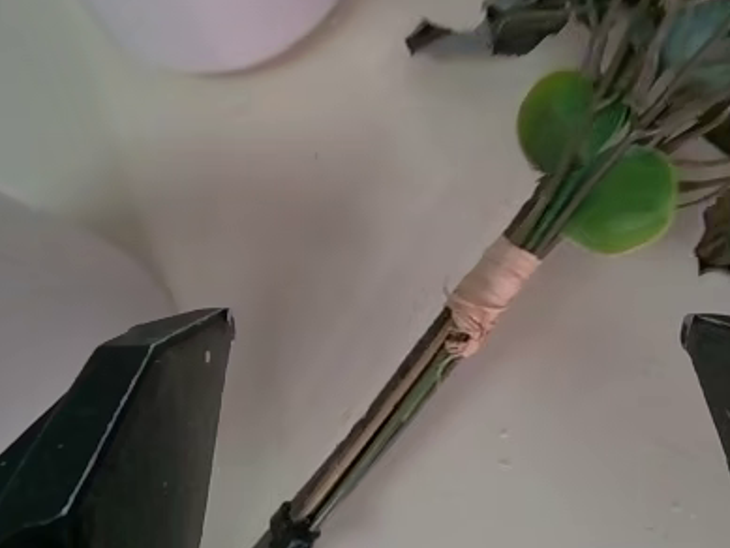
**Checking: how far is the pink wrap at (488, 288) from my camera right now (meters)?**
0.172 m

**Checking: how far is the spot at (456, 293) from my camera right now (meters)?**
0.178 m

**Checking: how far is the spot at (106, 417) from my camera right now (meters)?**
0.067 m

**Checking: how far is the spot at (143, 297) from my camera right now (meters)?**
0.199 m

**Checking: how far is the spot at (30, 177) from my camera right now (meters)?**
0.213 m

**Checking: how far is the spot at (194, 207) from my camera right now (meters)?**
0.207 m

